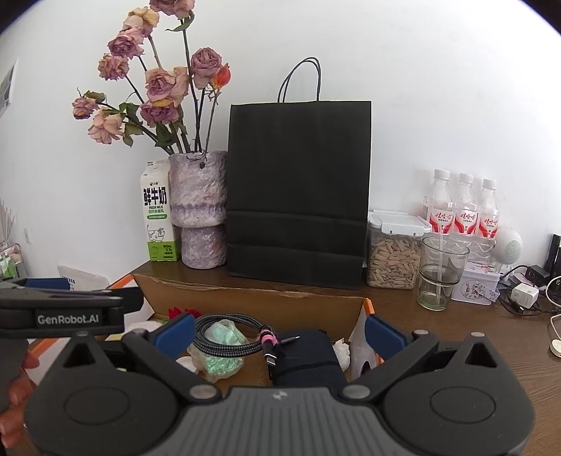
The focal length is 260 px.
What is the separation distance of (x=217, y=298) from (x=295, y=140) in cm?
28.9

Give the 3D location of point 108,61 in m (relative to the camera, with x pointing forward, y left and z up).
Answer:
(0.324, 0.342, 0.380)

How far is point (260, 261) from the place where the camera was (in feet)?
1.630

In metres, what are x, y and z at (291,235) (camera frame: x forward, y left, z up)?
(0.468, -0.019, 0.033)

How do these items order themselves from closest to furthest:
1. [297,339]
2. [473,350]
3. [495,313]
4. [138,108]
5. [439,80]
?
[473,350] < [297,339] < [495,313] < [439,80] < [138,108]

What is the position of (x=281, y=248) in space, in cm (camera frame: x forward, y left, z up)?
(48.0, 0.0, 1.0)

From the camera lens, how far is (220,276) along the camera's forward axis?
51.9cm

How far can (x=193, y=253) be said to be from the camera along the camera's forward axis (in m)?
0.535

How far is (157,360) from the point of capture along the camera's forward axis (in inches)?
2.65

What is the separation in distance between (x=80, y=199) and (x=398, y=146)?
1006mm

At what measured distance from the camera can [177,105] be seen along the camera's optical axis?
0.366 meters

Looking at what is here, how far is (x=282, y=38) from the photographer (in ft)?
1.412

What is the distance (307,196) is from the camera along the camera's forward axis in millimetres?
440

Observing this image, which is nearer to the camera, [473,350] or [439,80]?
[473,350]

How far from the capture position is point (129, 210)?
26.77 inches

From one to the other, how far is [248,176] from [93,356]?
43.1 cm

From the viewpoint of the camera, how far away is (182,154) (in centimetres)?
44.8

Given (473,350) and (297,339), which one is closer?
(473,350)

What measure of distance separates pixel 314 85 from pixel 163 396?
55.9 centimetres

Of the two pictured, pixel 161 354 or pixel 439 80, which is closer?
pixel 161 354

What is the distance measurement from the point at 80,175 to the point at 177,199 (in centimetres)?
57.4

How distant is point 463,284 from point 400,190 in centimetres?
23.1

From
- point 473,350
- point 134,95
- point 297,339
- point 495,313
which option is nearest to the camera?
point 473,350
